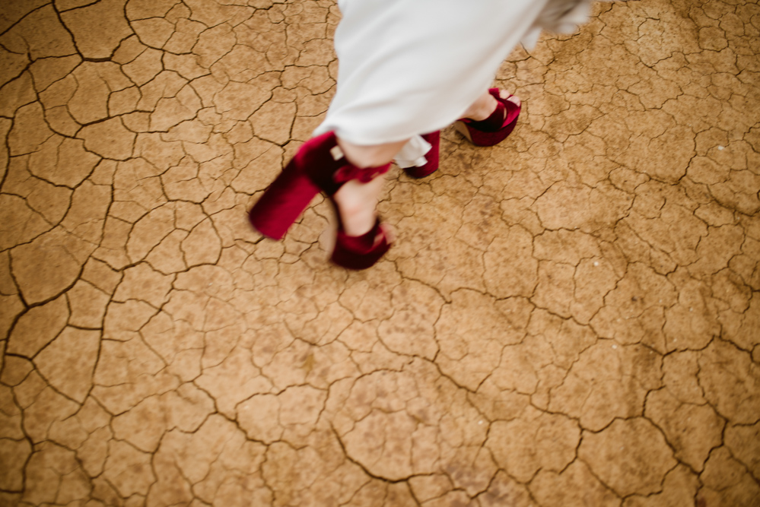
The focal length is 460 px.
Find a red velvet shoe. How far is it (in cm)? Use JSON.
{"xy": [306, 187], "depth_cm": 69.8}
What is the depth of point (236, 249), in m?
0.90
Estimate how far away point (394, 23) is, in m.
0.50
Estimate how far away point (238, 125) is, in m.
0.99
